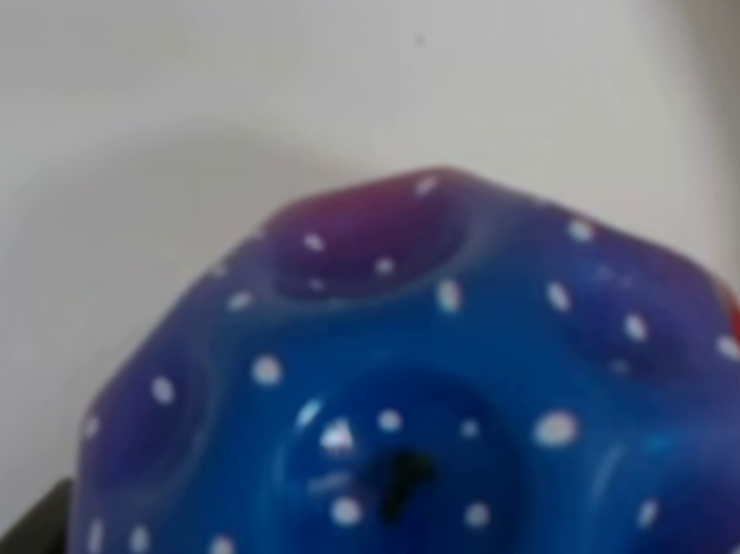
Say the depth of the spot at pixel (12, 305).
around 13.5 cm
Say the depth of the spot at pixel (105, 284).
around 13.3 cm
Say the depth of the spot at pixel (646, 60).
around 12.9 cm
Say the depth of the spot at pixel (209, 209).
around 13.2 cm
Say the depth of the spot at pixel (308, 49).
around 13.3 cm
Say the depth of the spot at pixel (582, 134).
around 12.9 cm
